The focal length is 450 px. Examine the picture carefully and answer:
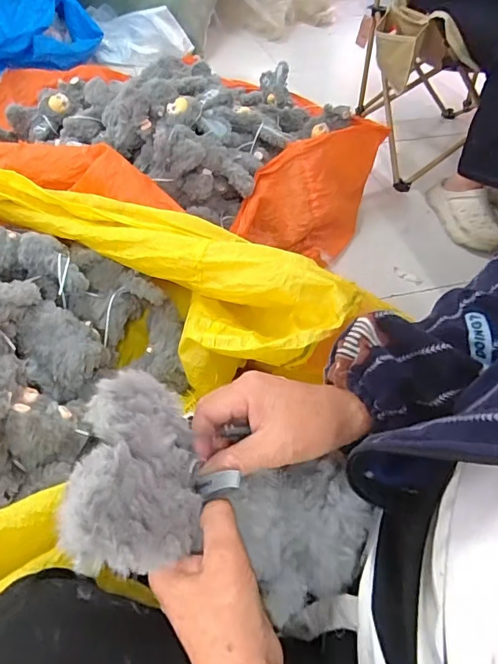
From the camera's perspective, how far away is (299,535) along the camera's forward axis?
33.9cm

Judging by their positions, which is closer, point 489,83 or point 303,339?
point 303,339

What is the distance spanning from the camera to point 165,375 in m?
0.79

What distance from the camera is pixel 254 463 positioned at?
0.33 metres

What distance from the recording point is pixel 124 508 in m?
0.28

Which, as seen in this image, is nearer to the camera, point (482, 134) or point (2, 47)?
point (482, 134)

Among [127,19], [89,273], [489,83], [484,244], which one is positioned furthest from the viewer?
[127,19]

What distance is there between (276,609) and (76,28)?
1801 mm

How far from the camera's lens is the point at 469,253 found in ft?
3.71

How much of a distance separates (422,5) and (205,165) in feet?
2.20

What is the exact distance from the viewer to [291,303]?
691 mm

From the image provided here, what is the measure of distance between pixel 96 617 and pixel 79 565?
0.191 ft

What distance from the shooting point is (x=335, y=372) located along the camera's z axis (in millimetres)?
347

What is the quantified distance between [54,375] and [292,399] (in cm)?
55.7

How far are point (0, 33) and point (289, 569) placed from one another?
66.24 inches

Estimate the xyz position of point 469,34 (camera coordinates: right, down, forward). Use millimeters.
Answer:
(483, -656, 943)

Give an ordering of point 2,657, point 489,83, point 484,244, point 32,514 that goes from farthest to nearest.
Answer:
point 484,244, point 489,83, point 32,514, point 2,657

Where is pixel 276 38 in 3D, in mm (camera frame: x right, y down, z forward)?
(131, -1370, 1925)

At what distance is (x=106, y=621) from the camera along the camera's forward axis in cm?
30.2

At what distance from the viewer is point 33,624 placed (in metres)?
0.28

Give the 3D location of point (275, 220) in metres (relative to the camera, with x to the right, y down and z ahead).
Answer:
(0.056, -0.257, 1.002)

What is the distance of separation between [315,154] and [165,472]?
2.946 ft

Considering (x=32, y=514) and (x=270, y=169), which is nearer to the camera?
(x=32, y=514)
